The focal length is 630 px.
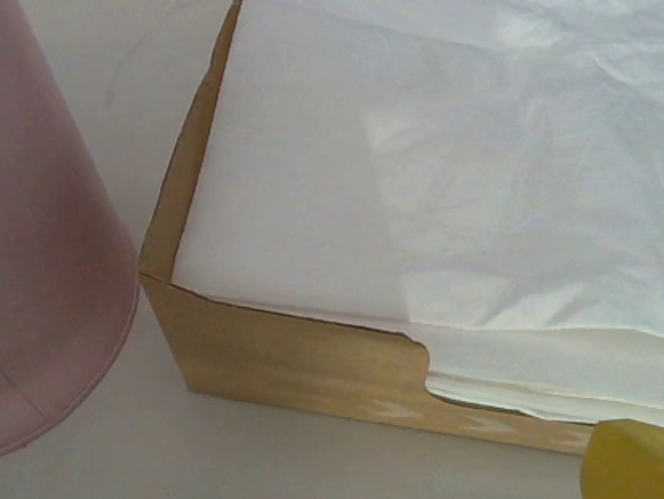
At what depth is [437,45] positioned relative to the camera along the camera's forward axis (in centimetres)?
20.0

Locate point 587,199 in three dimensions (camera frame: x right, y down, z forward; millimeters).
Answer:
(64, -13, 165)

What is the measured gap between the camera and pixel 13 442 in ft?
0.518

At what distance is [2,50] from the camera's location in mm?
114

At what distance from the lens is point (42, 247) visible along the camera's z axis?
0.451 feet

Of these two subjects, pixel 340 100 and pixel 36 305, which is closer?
pixel 36 305

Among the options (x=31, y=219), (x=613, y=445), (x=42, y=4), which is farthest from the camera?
(x=42, y=4)

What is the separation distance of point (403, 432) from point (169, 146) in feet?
0.439

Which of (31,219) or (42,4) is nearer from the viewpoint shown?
(31,219)

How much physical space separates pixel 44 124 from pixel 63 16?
19.1cm

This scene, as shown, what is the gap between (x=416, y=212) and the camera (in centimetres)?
16.3

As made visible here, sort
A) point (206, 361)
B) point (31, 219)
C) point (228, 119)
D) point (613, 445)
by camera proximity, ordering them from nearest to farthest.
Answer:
point (613, 445) → point (31, 219) → point (206, 361) → point (228, 119)

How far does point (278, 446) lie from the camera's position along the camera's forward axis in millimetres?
164

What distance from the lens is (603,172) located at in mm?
170

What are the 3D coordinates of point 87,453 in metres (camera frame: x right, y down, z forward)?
(-0.065, 0.054, 0.163)

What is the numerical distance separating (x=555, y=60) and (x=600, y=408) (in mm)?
106

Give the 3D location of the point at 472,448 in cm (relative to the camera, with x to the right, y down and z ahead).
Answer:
(3.4, 4.9, 16.4)

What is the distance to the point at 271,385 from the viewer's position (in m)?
0.156

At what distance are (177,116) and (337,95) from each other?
8.4 centimetres

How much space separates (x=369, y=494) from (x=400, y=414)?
21 mm

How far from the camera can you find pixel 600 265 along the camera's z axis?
15.4cm

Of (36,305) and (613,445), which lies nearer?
(613,445)

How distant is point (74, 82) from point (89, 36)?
1.35 inches
